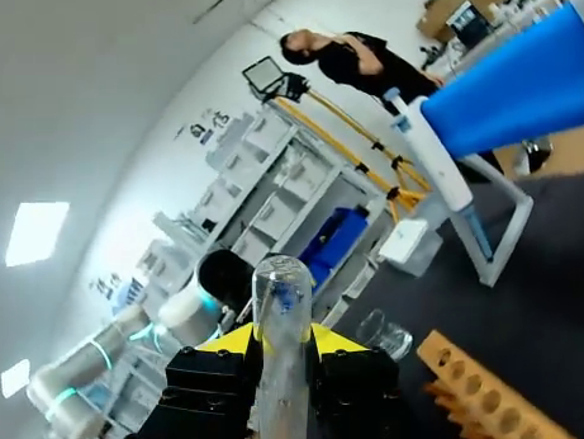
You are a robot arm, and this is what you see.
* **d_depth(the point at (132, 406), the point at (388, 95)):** 1.77 metres.
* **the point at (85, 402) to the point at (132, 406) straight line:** 0.74 metres.
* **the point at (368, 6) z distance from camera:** 2.31 metres.
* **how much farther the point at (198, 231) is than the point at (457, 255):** 1.78 metres.
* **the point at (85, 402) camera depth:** 1.89 metres.
